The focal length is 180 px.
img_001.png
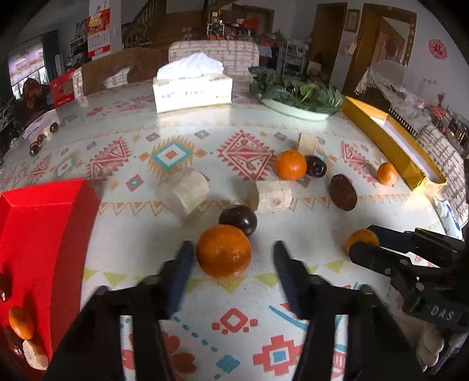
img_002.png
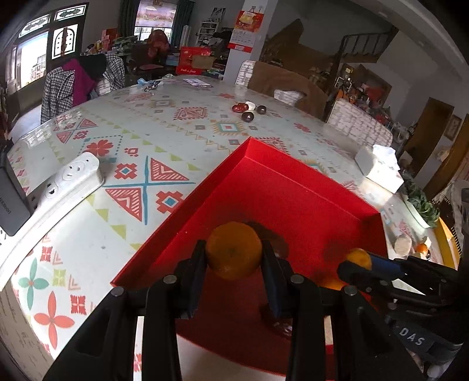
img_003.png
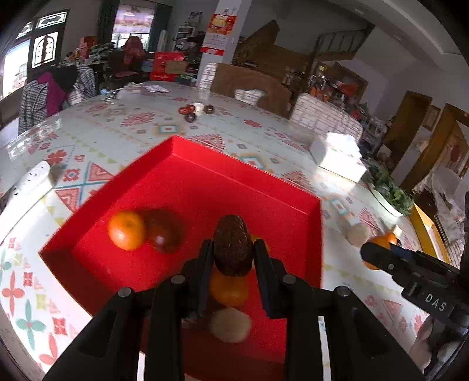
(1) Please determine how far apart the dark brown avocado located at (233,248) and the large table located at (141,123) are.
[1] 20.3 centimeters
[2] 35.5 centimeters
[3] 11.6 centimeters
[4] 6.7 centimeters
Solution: [2]
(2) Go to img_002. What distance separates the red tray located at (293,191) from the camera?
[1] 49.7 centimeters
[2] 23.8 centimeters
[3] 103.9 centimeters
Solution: [2]
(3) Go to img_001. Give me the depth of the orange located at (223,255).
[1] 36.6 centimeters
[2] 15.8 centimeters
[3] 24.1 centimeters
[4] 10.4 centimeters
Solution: [4]
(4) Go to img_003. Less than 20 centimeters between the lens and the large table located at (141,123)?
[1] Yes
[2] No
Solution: [2]
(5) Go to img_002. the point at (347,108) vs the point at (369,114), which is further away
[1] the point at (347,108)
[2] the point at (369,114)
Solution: [2]
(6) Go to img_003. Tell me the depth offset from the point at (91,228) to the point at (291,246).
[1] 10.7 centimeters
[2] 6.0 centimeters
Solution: [2]
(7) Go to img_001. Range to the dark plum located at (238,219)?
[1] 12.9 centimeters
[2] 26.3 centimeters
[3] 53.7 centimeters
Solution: [1]
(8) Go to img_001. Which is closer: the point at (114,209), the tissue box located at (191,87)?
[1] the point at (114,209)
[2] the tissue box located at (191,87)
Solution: [1]
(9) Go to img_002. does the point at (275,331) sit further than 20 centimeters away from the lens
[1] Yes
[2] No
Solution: [2]
